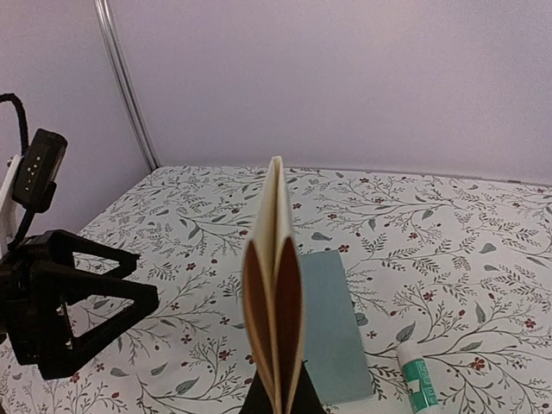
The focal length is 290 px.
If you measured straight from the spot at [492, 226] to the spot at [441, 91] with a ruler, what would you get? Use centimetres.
I'd say 25.7 cm.
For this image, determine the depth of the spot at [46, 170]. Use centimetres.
I'd say 14.7 cm.
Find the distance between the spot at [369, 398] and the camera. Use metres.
0.231 m, roughly.
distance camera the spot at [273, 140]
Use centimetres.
Close to 66.3 cm.
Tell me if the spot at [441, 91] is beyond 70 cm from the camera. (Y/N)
N
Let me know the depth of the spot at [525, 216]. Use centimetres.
It's roughly 37.0 cm from the lens.
